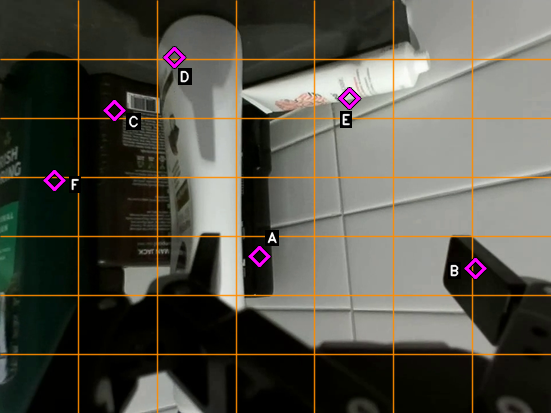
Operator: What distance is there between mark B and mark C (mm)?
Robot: 250 mm.
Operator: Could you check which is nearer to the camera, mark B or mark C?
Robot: Mark B.
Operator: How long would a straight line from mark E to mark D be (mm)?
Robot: 126 mm.
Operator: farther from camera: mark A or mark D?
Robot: Mark A.
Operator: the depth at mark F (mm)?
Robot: 251 mm.
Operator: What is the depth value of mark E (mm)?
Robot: 299 mm.
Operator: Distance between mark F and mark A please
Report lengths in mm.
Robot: 163 mm.
